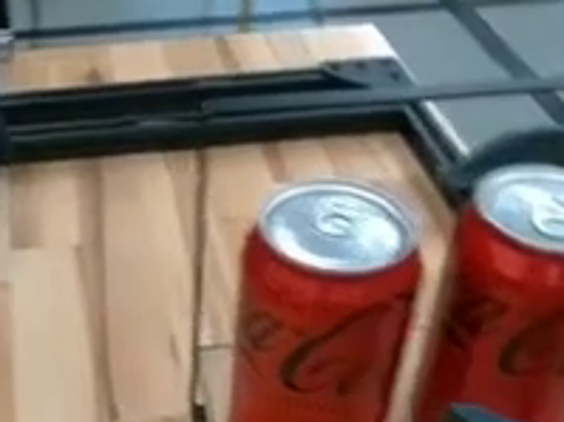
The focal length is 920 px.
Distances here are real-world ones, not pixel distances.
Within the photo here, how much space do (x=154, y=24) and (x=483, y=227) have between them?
2.550 m

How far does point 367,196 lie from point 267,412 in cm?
9.0

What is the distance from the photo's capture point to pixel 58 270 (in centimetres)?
56.0

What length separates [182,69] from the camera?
2.571 feet

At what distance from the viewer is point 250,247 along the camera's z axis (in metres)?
0.334

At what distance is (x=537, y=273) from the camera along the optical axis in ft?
1.103

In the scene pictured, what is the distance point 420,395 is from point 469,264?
7.6 cm

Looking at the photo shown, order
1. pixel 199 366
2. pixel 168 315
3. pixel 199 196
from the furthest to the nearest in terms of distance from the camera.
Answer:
pixel 199 196
pixel 168 315
pixel 199 366

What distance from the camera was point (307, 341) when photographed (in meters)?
0.328

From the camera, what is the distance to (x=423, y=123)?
0.705 m

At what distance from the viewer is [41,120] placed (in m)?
0.677

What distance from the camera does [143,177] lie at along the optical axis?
25.71 inches

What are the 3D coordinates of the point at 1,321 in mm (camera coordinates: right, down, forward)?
(-164, 64, 516)

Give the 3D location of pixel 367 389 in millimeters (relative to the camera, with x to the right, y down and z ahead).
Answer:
(30, 66, 346)

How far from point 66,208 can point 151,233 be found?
65mm

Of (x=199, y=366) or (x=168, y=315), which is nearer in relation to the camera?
(x=199, y=366)

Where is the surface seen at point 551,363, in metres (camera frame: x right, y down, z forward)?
(0.095, 0.056, 0.354)

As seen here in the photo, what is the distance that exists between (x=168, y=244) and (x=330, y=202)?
0.264m

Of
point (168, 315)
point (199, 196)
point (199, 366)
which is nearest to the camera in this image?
point (199, 366)

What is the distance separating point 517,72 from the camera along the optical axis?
2.642 meters

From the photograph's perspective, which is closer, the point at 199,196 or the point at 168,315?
the point at 168,315

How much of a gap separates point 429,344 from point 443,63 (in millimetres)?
2339
